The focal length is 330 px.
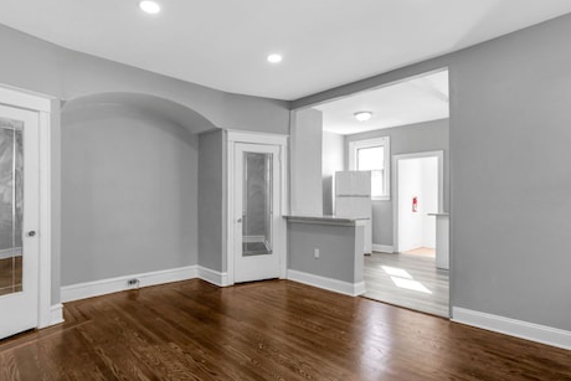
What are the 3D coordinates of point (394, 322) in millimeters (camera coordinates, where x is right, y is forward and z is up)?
(1083, 3428, -1331)

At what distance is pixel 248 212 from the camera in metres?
4.94

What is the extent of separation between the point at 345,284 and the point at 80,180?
3615 millimetres

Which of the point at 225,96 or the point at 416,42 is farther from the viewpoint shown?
the point at 225,96

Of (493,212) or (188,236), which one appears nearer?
(493,212)

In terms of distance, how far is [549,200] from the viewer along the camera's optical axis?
300 centimetres

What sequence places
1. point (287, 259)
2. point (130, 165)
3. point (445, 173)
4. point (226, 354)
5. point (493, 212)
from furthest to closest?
point (445, 173) → point (287, 259) → point (130, 165) → point (493, 212) → point (226, 354)

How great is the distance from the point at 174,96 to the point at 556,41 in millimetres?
3810

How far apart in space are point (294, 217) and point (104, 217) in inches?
103

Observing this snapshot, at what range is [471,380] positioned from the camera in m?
2.35

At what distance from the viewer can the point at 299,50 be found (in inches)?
135

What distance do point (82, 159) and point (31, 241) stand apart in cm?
133

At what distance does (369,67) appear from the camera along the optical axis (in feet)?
12.9

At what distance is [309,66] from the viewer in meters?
3.87

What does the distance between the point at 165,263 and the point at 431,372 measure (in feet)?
11.9

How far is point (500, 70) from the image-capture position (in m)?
3.24

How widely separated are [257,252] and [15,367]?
10.3 feet

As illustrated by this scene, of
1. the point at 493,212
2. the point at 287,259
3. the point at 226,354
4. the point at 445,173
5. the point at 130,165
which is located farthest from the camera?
the point at 445,173

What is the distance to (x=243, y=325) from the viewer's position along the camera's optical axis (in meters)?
3.21

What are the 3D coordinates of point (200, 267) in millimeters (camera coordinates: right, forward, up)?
(-1325, 5046, -1190)

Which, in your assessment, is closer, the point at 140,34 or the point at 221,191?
the point at 140,34

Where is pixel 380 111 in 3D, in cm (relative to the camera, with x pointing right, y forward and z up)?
(174, 639, 147)

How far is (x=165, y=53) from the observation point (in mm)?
3388
